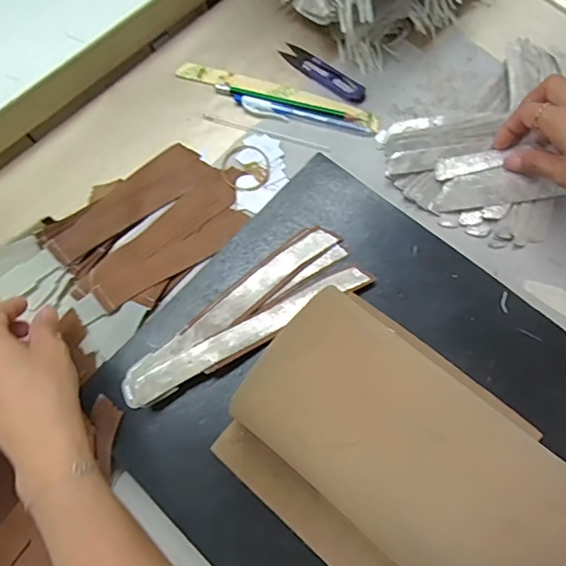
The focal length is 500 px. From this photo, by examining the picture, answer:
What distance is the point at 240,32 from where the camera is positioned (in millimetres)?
517

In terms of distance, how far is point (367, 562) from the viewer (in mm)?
345

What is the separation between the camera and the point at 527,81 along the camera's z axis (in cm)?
45.5

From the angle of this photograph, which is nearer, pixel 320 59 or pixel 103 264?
pixel 103 264

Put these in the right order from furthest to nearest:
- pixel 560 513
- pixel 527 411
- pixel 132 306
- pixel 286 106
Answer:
pixel 286 106
pixel 132 306
pixel 527 411
pixel 560 513

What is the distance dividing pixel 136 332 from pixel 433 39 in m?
0.399

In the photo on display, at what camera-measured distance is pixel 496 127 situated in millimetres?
446

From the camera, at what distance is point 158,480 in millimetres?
370

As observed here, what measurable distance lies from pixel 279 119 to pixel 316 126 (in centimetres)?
3.7

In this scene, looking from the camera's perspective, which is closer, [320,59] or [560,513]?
[560,513]

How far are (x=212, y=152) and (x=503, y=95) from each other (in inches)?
10.90

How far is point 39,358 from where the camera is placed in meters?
0.323

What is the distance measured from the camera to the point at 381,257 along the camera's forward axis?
41.2 centimetres

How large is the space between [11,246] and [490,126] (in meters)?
0.434

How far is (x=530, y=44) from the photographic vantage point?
47.6cm

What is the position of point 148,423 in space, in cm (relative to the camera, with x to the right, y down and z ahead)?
(-10.2, 10.6, 37.7)

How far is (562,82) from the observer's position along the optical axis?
0.398 m

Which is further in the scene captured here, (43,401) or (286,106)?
(286,106)

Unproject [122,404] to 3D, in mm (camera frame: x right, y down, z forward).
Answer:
(-123, 93, 383)

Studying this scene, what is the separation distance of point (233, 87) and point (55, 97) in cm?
18.9

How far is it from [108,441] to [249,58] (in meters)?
0.382

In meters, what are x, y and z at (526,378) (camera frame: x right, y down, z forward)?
(0.185, 0.073, 0.379)

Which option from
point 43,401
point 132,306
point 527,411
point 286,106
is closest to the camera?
point 43,401
